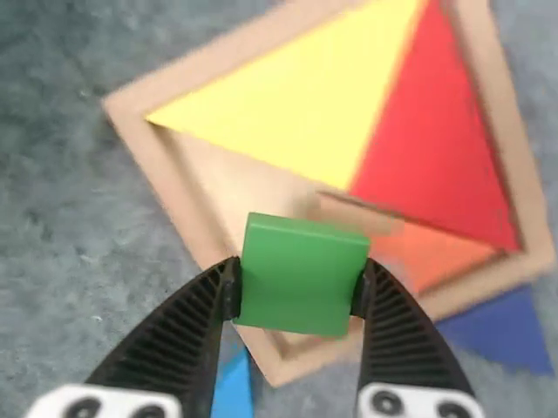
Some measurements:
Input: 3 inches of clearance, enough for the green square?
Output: yes
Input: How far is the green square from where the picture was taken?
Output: 4.8 inches
